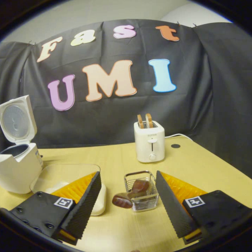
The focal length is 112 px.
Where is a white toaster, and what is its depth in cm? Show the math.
Location: (149, 145)
Endpoints: (135, 142), (164, 140)
Span in pixels = √((164 − 135)² + (142 − 140)²) = 29 px
True span ≈ 12.6 cm
Distance from the camera = focal length × true span / span in pixels = 112 × 12.6 / 29 = 48.7 cm
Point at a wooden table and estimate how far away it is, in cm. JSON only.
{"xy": [206, 168], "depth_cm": 37.3}
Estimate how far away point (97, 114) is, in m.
0.752
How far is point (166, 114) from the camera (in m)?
0.763
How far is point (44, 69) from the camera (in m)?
0.621
